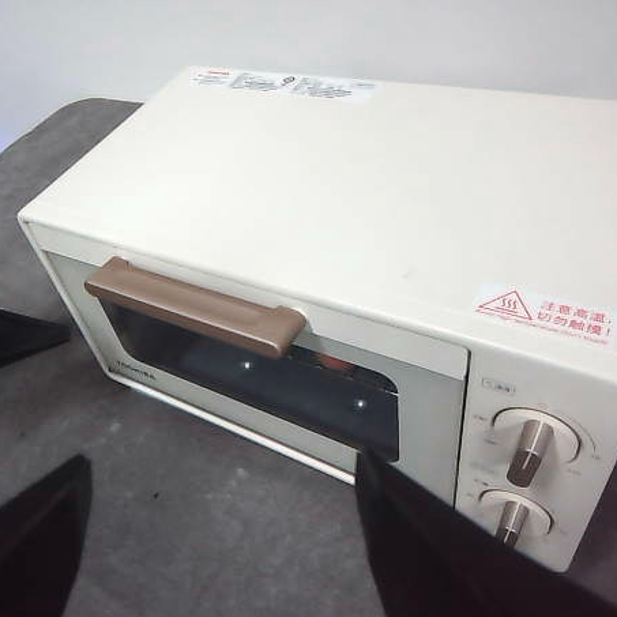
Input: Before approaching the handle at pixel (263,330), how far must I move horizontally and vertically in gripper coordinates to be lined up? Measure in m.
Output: right 0.020 / down 0.042
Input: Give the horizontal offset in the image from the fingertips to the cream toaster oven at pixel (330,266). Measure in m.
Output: right 0.054
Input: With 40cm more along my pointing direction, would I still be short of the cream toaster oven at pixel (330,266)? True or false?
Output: False.
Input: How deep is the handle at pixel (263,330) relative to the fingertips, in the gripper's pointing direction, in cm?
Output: 18.3
